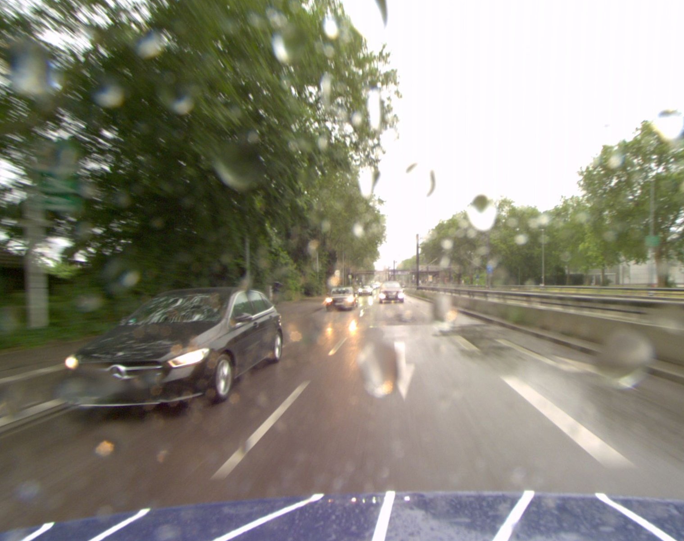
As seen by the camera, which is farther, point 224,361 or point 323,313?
point 323,313

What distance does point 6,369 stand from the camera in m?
8.50

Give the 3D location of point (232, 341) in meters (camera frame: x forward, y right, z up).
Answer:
(6.17, -1.53, -1.05)

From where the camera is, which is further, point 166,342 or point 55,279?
point 55,279

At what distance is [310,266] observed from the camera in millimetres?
51273

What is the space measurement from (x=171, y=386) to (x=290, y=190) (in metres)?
14.9

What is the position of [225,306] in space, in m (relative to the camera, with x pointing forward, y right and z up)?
(7.20, -1.89, -0.63)

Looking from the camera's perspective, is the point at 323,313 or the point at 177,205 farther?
the point at 323,313

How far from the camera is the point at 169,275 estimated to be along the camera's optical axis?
56.3ft

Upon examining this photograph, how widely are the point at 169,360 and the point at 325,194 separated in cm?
4521

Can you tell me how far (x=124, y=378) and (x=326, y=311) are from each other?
1949 centimetres

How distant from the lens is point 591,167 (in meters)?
49.1

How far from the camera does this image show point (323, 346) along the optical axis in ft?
35.9

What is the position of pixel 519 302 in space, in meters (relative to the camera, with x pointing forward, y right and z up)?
(12.30, 5.65, -1.01)

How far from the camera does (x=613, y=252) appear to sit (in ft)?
234

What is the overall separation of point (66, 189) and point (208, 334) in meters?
7.30

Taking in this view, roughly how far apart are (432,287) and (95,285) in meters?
20.6

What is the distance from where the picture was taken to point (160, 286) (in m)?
16.4

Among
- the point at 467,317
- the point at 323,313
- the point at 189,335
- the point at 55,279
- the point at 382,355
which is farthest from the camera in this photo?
the point at 323,313

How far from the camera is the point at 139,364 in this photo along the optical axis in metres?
5.07

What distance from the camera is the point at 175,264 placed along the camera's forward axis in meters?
17.1

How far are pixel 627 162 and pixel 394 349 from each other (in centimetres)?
4939

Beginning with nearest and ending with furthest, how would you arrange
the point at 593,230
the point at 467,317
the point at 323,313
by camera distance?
the point at 467,317 < the point at 323,313 < the point at 593,230
